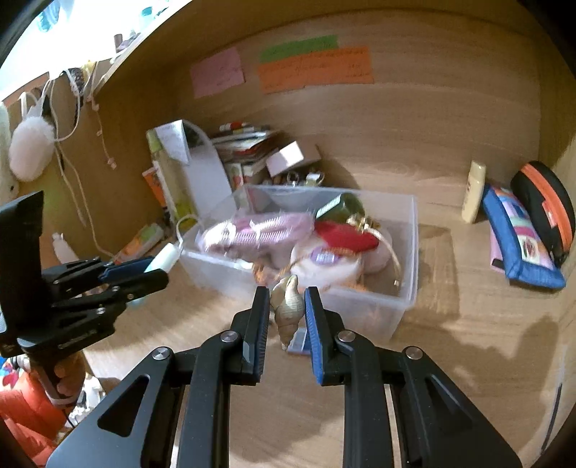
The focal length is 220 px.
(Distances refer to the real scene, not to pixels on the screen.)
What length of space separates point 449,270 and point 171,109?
66.3 cm

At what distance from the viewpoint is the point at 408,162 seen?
0.323 meters

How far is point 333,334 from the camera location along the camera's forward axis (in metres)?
0.077

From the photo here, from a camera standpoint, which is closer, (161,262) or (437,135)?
(161,262)

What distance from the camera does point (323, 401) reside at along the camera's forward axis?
0.152 metres

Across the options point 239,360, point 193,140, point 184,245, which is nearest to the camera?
point 239,360

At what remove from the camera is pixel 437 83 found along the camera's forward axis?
0.214 m

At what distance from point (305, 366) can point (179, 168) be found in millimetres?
418

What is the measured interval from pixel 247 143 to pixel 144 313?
313 millimetres

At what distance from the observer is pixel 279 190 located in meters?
0.321

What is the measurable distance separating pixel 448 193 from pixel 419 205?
62 mm

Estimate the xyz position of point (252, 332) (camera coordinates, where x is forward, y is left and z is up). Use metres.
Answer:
(0.077, 0.012, -0.035)

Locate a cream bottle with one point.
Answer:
(474,190)

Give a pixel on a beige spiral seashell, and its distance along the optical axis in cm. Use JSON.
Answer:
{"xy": [287, 309], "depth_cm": 12.0}

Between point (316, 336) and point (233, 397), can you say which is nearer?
point (316, 336)

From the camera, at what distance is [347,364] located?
6.3 centimetres

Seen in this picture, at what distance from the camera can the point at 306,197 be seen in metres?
0.309

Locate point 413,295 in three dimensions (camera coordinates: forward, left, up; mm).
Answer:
(138, -93, -41)

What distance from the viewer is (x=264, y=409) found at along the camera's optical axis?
0.504 ft
